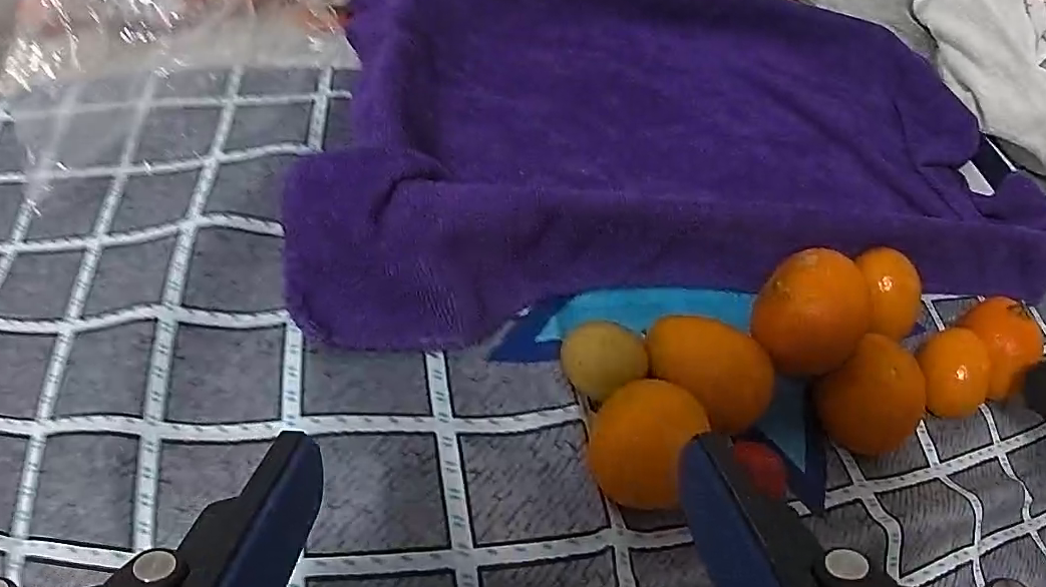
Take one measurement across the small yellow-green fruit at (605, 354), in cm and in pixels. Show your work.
Physical span ≈ 2.4 cm
Edge pixels: (567, 378), (639, 334)
Span in pixels = √((639 - 567)² + (378 - 334)²) = 84 px
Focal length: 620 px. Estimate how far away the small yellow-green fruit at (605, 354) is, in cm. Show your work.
Depth = focal length · physical span / span in pixels = 620 · 2.4 / 84 = 17.7 cm
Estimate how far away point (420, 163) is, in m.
0.180
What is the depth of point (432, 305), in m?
0.178
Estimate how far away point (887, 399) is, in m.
0.161
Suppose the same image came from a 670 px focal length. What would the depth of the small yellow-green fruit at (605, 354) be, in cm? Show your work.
Depth = focal length · physical span / span in pixels = 670 · 2.4 / 84 = 19.1 cm
